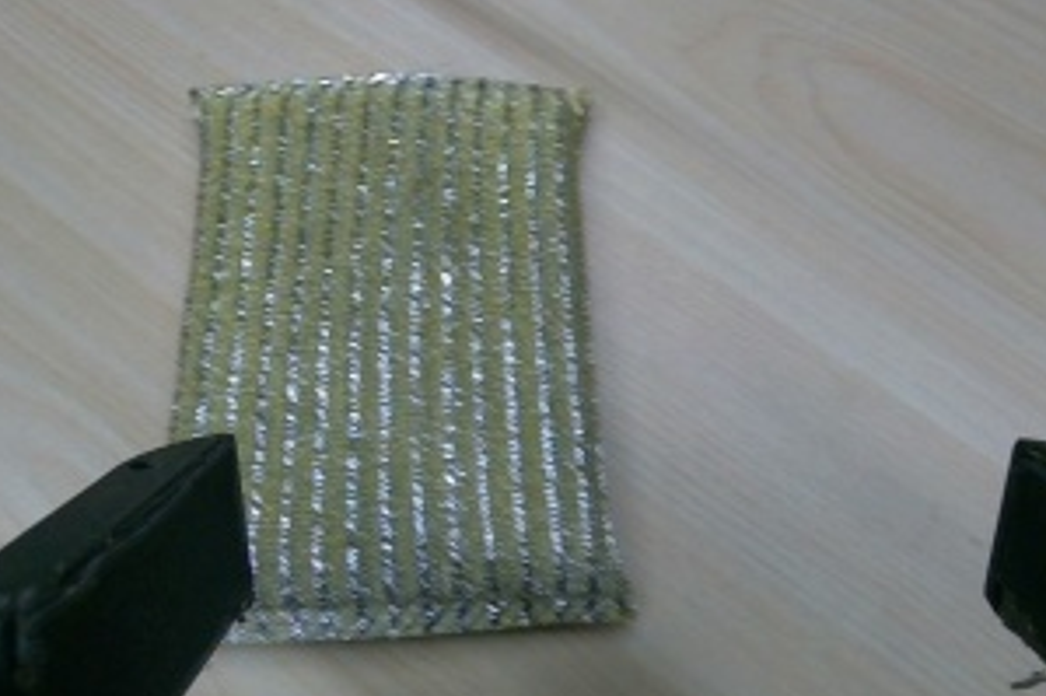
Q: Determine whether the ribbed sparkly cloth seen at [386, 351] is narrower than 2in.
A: No.
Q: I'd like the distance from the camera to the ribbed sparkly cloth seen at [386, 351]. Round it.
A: I'd estimate 16cm.
